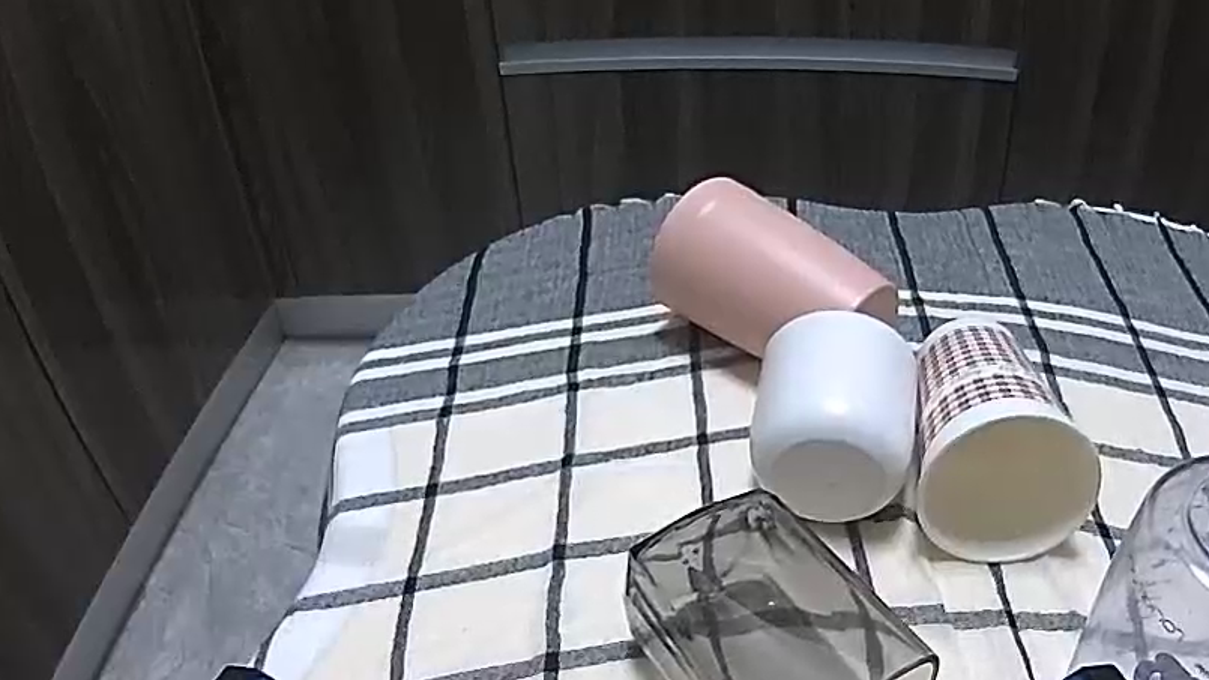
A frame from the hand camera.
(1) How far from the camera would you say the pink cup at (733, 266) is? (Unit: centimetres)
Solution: 42.3 cm.
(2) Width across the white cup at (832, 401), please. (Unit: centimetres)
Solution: 6.2 cm.
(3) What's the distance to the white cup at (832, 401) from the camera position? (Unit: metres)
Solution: 0.344 m.
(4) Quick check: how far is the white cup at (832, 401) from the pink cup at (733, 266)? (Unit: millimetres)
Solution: 106 mm.
